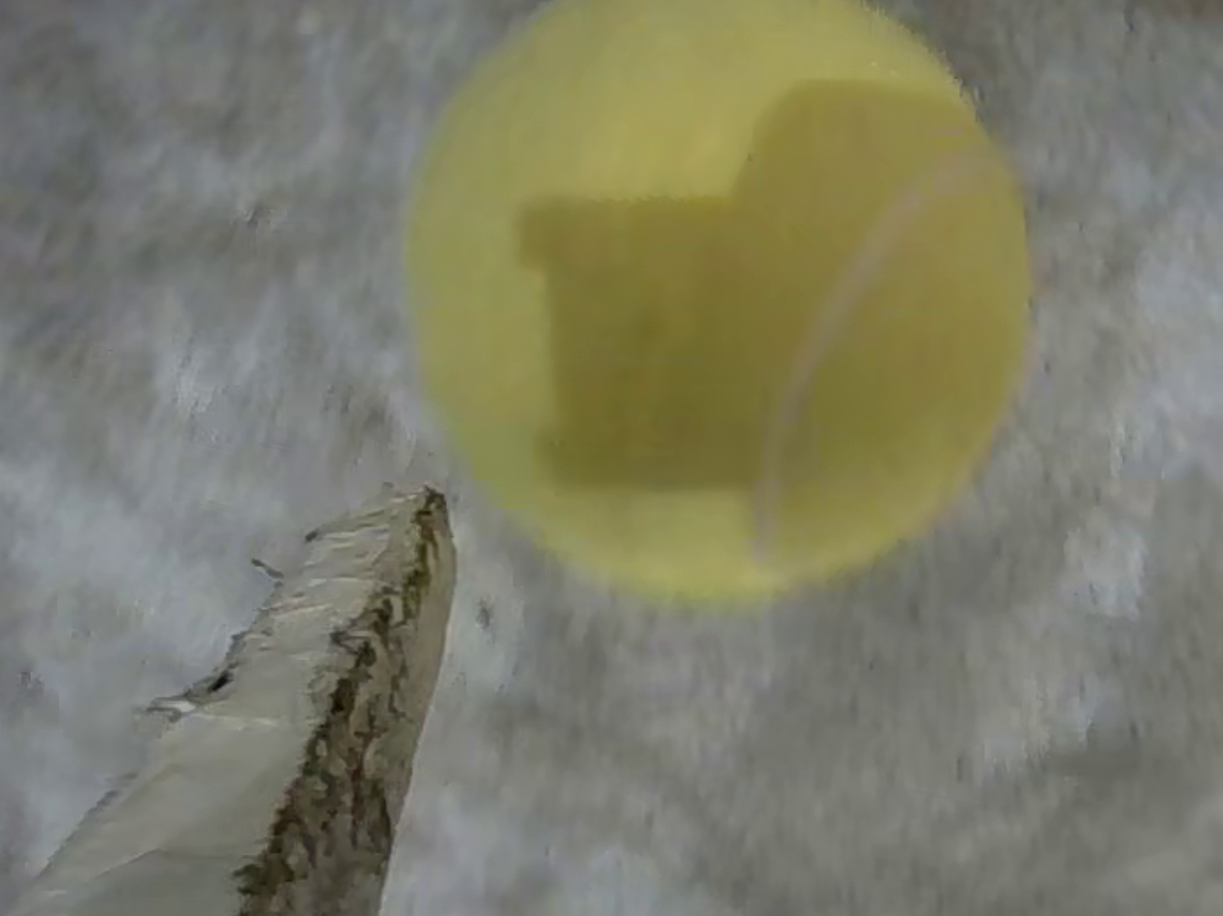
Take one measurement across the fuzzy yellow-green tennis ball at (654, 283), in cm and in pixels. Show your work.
Physical size ≈ 6.1 cm
Edge pixels: (407, 283), (1028, 283)
Size in the image = 1028 - 407 = 621 px
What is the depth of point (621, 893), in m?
0.239
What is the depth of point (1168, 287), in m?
0.160
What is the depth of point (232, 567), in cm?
18.9
